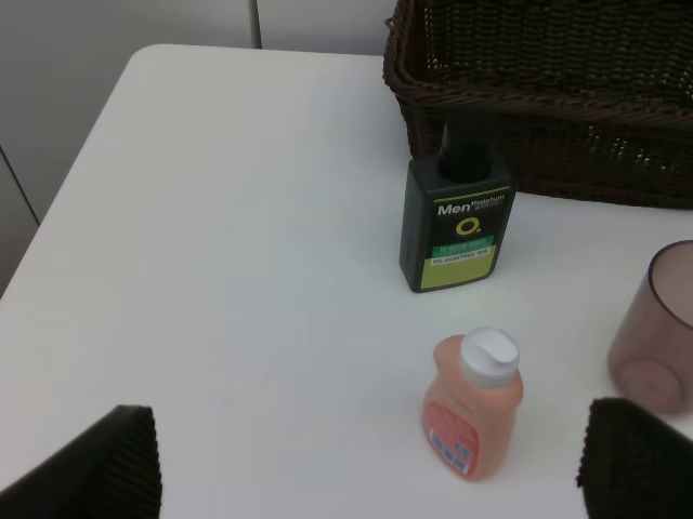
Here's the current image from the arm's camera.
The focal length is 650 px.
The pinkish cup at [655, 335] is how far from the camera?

Somewhere near 16.0 in.

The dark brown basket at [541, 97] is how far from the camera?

Somewhere near 19.8 in.

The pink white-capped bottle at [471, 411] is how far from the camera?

Somewhere near 15.1 in.

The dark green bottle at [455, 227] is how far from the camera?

Somewhere near 18.8 in.

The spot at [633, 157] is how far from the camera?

Somewhere near 21.2 in.

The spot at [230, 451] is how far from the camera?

Somewhere near 17.5 in.

